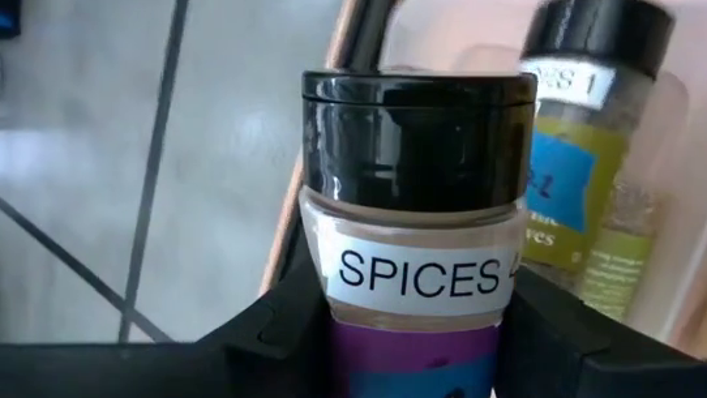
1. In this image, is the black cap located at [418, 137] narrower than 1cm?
No
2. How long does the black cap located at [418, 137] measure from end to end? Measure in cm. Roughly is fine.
4cm
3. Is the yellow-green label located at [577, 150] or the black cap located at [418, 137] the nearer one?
The black cap
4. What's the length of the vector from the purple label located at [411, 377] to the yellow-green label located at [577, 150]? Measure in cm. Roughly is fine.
9cm
